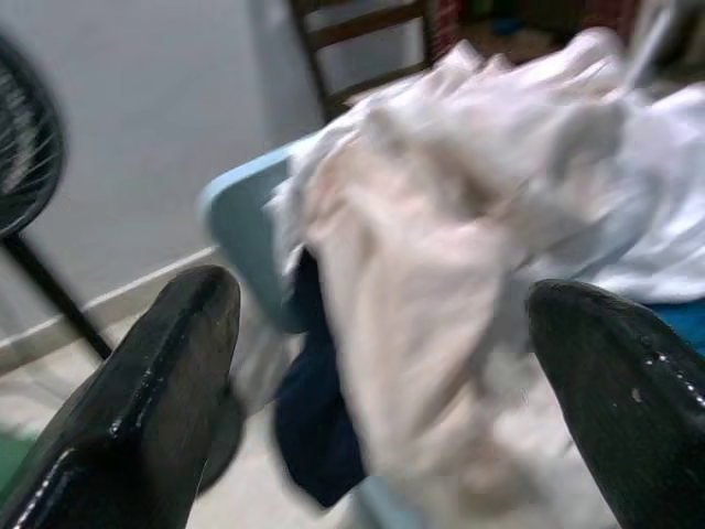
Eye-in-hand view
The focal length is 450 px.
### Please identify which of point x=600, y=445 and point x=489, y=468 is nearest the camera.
point x=600, y=445

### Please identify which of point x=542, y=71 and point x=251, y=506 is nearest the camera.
point x=542, y=71

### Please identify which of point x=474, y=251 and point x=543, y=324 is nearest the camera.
point x=543, y=324

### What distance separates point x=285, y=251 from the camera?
0.296 metres

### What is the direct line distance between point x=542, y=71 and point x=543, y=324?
0.216 metres

